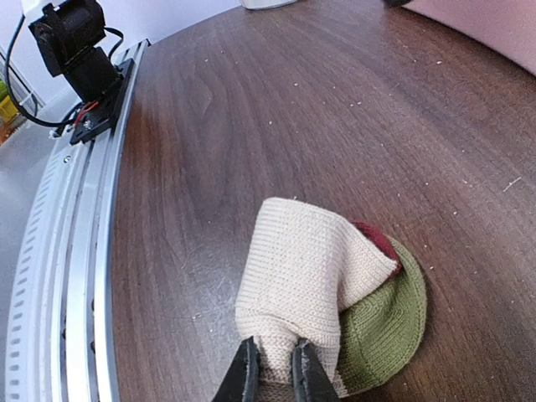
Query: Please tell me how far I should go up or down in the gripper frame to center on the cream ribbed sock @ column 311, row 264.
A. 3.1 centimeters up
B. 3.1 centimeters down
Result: A. 3.1 centimeters up
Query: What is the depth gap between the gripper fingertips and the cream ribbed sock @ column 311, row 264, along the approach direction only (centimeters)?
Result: 1.3 centimeters.
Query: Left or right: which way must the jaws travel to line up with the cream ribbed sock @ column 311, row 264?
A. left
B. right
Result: B. right
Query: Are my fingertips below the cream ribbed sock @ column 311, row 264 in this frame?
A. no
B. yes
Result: B. yes
